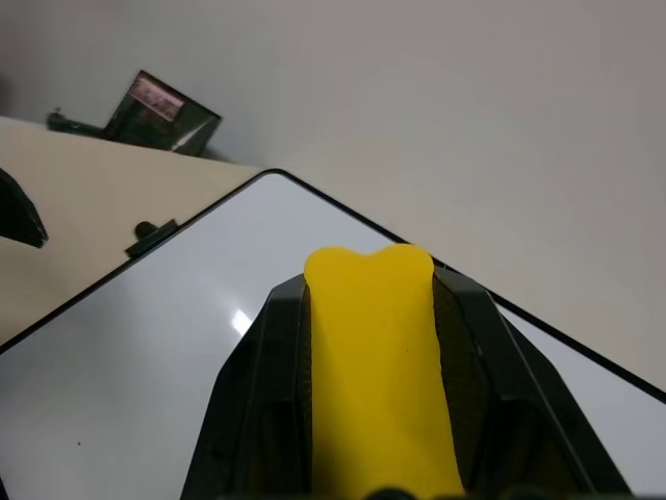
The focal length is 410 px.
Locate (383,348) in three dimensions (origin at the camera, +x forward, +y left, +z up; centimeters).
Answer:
(8.8, -1.2, -2.1)

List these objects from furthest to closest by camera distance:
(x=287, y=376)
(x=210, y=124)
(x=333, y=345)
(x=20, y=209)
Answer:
(x=210, y=124), (x=20, y=209), (x=333, y=345), (x=287, y=376)

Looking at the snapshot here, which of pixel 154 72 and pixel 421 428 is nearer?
pixel 421 428

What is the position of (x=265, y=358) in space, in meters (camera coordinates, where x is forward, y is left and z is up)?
(0.067, 0.010, -0.018)

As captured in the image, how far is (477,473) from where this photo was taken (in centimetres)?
6.7

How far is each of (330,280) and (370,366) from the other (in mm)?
21

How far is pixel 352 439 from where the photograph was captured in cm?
8.1

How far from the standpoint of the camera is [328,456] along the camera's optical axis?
80 mm

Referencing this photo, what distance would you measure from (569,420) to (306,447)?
0.129ft

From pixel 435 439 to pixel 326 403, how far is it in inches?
0.88

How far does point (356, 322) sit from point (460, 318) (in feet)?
0.077

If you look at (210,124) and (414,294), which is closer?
(414,294)

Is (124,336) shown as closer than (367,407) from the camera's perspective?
No

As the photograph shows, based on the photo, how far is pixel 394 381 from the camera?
8.5cm

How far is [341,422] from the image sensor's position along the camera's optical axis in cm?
8.3

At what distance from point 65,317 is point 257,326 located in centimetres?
16.5

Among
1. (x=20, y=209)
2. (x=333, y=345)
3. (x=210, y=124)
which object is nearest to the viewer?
(x=333, y=345)

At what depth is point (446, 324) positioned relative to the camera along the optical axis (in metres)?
0.083

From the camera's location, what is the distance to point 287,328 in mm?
74

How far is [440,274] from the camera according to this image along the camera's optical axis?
9.2cm

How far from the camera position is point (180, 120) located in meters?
0.785

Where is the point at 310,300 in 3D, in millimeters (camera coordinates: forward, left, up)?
(92, 4, -11)

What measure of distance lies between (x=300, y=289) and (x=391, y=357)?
2.4 cm
